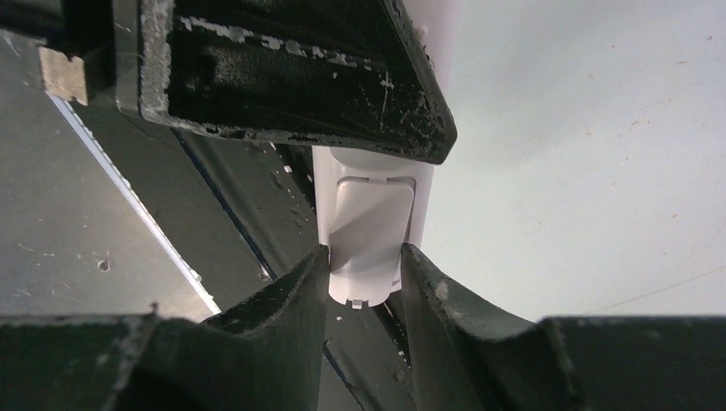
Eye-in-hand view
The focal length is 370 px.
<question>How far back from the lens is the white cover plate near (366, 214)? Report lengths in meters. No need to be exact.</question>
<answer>Roughly 0.14 m</answer>
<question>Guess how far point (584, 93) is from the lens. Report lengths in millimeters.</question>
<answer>Roughly 231 mm</answer>
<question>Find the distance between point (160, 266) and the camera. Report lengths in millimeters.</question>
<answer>Roughly 303 mm</answer>
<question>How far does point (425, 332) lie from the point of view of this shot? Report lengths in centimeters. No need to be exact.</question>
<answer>Roughly 9 cm</answer>
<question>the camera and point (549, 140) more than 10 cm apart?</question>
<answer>Yep</answer>
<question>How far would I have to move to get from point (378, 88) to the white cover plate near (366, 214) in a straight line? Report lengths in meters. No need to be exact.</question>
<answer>Roughly 0.05 m</answer>
